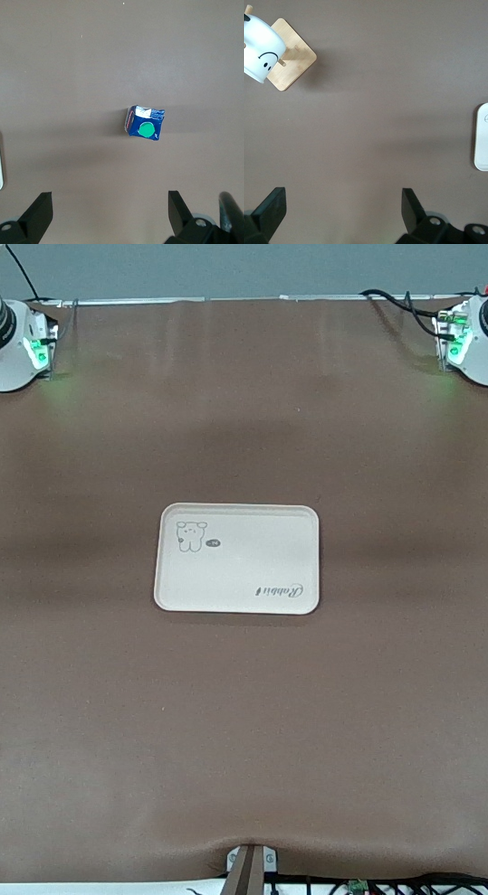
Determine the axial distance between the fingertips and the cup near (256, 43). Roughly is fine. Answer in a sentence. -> The approach-axis offset between the TCP and the cup near (256, 43) is 182 mm.
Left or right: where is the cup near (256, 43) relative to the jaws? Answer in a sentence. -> For alignment with the cup near (256, 43), the direction of travel is left.
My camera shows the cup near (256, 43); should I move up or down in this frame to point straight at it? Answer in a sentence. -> In the gripper's camera frame, the direction toward the cup near (256, 43) is up.
